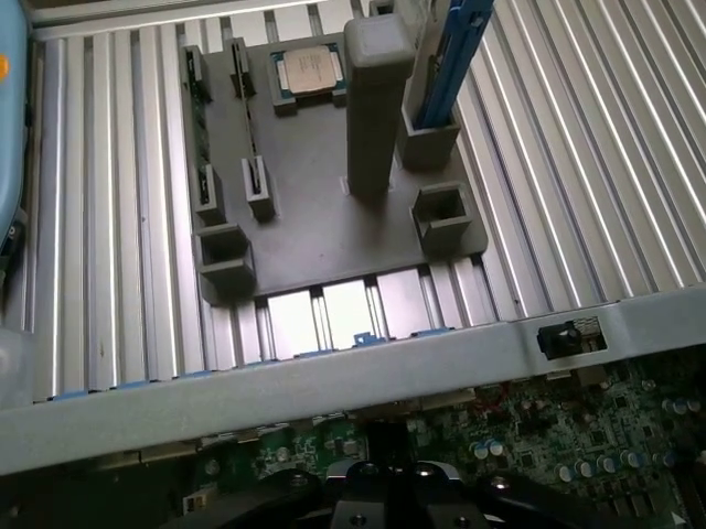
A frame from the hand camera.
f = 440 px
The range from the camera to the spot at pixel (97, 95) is 36.4 cm.
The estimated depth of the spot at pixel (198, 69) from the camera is 33.6 cm.
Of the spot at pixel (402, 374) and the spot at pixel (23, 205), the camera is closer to the spot at pixel (402, 374).
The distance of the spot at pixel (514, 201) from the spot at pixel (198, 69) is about 26.6 cm.
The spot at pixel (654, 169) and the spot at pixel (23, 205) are 49.2 cm apart.
